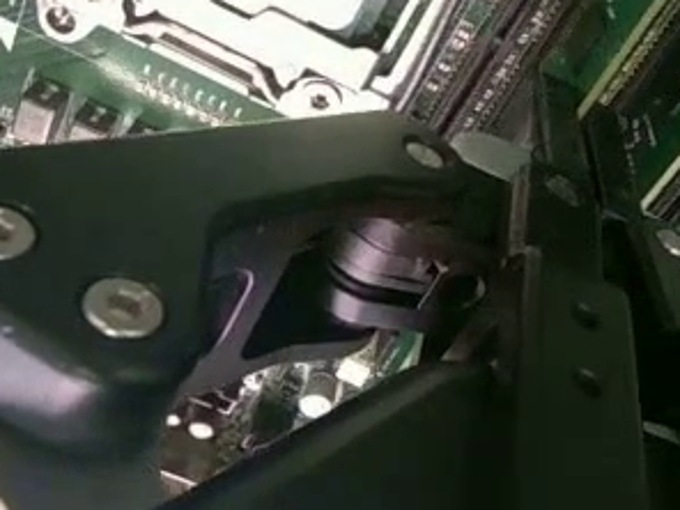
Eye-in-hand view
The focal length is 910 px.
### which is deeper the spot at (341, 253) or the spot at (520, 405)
spot at (341, 253)

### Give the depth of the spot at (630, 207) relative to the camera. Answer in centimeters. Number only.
13.0

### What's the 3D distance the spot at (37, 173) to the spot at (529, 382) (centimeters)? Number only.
4.8

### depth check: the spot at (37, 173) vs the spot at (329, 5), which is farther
spot at (329, 5)

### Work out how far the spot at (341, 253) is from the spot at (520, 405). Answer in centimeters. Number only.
4.1

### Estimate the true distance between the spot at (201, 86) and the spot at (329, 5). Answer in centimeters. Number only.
3.6

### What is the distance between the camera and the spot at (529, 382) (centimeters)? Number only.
8.0

